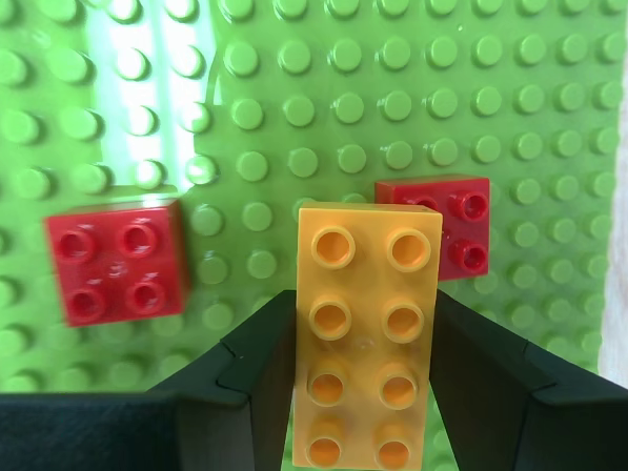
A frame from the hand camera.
the yellow brick at column 367, row 328 to the green baseplate at column 351, row 86 straight line (millimeters)	80
nearest to cam (the yellow brick at column 367, row 328|the spot at column 217, row 313)	yellow brick at column 367, row 328
measured depth of the green baseplate at column 351, row 86 (millimeters)	136
the spot at column 564, row 230 vs the spot at column 164, row 282 closest	spot at column 164, row 282
the spot at column 551, row 269 z distance from camera (millimeters)	161
range to the spot at column 485, row 343 (millimeters)	73
camera-to-spot at column 343, row 234 distance (millimeters)	93
